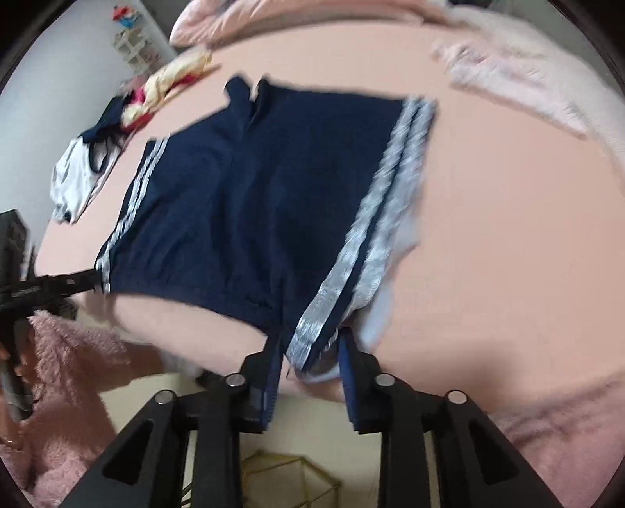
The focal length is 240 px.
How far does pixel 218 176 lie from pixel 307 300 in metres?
0.17

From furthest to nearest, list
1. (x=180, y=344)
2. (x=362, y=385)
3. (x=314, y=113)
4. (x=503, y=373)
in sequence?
(x=314, y=113), (x=180, y=344), (x=503, y=373), (x=362, y=385)

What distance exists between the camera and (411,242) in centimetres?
16.2

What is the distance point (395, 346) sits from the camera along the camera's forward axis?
5.63 inches

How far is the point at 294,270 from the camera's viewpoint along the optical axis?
0.544ft

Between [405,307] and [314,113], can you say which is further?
[314,113]

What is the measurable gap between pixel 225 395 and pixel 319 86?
0.35 meters

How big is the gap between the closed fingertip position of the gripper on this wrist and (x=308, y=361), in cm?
1.8

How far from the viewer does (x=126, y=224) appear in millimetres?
242

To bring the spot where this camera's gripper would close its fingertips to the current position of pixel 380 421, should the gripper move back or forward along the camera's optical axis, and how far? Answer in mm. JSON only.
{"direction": "back", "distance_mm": 65}

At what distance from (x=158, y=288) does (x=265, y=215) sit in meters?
0.13

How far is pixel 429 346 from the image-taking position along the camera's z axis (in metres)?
0.14

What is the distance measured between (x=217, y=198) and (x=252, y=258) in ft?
0.27

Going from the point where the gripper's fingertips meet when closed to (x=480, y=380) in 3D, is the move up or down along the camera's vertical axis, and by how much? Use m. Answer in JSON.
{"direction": "down", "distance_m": 0.036}

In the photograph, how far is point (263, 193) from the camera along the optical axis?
0.20 meters

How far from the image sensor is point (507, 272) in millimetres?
134

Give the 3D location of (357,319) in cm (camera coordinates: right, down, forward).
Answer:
(3.0, 3.2, 15.5)

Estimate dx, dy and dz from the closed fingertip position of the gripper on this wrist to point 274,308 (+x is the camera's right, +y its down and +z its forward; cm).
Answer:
(-2.8, -1.1, 3.5)

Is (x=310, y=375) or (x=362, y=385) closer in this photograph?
(x=362, y=385)

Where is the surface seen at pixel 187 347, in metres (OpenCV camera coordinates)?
(-0.108, 0.066, 0.182)

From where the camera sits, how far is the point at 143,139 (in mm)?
358

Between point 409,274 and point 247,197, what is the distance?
14.9 centimetres

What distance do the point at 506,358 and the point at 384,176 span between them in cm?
16.7

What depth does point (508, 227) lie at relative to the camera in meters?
0.14

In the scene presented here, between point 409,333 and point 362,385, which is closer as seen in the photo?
point 362,385

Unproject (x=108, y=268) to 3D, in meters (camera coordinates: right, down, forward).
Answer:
(-0.252, -0.003, 0.218)

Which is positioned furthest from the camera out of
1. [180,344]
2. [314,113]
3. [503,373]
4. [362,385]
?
[314,113]
